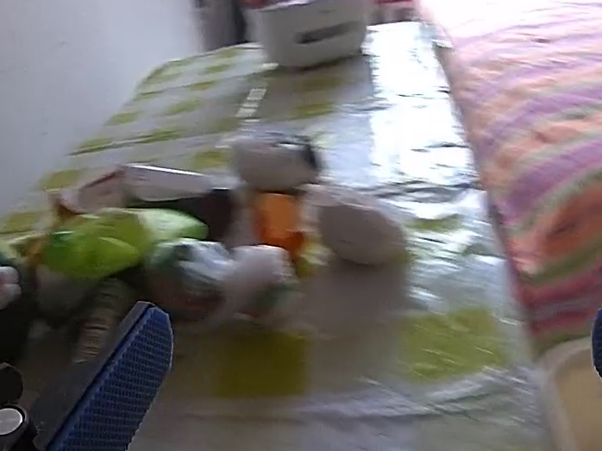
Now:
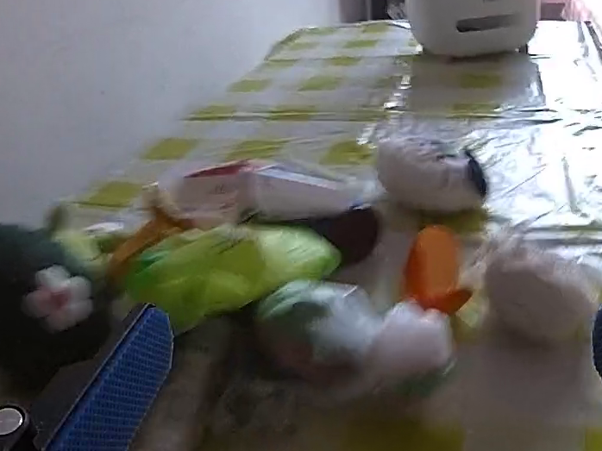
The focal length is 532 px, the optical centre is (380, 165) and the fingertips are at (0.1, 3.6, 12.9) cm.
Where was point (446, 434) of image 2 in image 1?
[296, 336]
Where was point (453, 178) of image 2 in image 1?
[291, 158]
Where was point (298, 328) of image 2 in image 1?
[173, 267]
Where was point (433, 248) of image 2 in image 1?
[276, 208]
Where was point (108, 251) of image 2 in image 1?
[27, 252]
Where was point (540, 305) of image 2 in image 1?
[361, 238]
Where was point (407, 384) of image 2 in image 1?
[256, 298]
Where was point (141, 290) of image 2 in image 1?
[55, 261]
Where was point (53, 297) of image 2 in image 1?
out of view
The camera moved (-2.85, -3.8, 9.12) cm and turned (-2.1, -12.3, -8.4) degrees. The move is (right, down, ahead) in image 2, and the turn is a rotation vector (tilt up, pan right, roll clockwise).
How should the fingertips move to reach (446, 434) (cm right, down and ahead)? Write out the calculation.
In image 1: (296, 336)
Lens distortion: too large to triangulate
Depth ≈ 23.2 cm
Right of the camera ≈ 3.2 cm
Down from the camera ≈ 13.0 cm
Offset = (right, down, depth) - fingertips = (3.2, 13.0, 23.2) - (0.1, 3.6, 12.9) = (3.1, 9.4, 10.3) cm
Would closing now pinch that exact spot? no
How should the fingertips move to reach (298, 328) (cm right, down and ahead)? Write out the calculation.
In image 1: (173, 267)
Lens distortion: large, but it has little effect on this depth
With the camera's turn undone = (173, 267) rotated by (2.1, 12.3, 8.4) degrees = (286, 220)
Parallax in y = 220 - 328 = -108 px
Pixels from centre = 220 - 165 = 55 px
Depth = (focal length × move down - pixels from centre × move ahead) / parallax = (532 × (-3.8) - 55 × 9.12) / (-108) = (-2021.6 - 501.6) / (-108) = -2523.2 / (-108) = 23.4 cm
Right of the camera ≈ -3.7 cm
Down from the camera ≈ 7.4 cm
Offset = (right, down, depth) - fingertips = (-3.7, 7.4, 23.4) - (0.1, 3.6, 12.9) = (-3.8, 3.8, 10.5) cm
Would closing now pinch that exact spot? no
